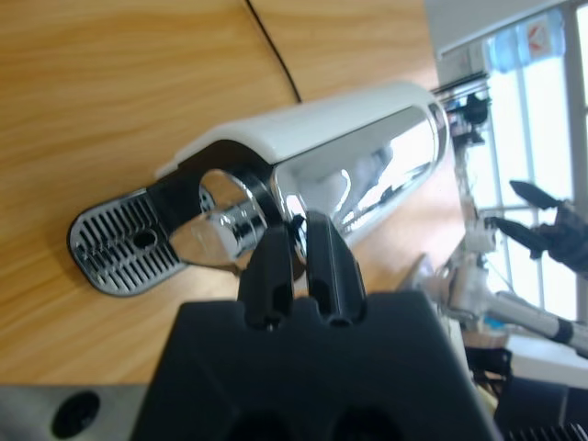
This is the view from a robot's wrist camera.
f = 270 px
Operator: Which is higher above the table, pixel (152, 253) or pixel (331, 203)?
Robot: pixel (331, 203)
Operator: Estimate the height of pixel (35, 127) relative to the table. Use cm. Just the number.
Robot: 0.0
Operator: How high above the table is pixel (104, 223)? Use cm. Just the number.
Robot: 2.5
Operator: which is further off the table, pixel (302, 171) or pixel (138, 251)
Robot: pixel (302, 171)
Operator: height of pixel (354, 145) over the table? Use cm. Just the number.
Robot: 20.5
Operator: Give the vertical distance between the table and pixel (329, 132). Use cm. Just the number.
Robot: 20.0
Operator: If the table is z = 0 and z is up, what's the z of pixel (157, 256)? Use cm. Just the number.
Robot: 2.4
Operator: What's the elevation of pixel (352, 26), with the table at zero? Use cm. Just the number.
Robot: 0.0
